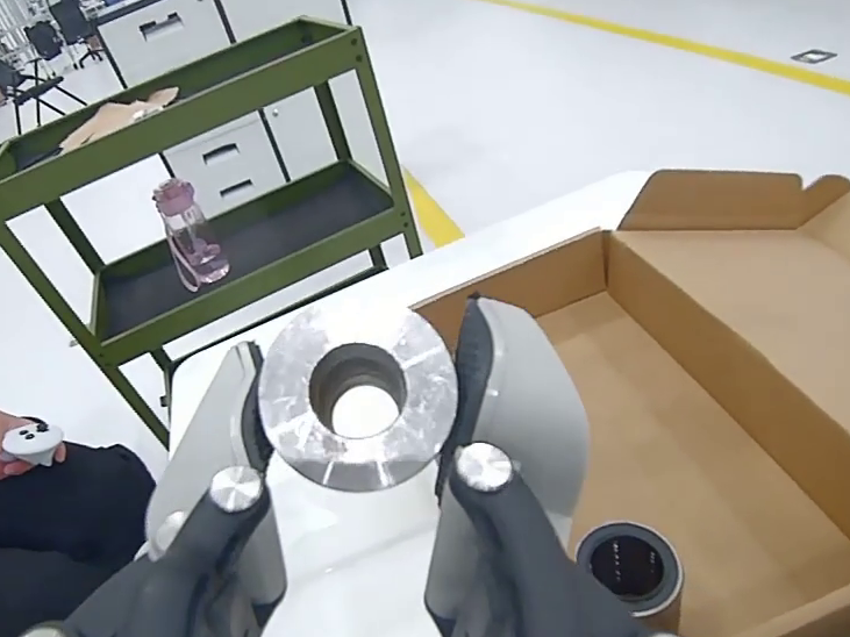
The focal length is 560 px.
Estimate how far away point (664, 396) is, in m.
0.407
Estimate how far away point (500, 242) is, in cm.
62.0
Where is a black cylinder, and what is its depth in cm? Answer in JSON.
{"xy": [630, 567], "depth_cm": 28.5}
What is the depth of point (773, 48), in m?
2.002
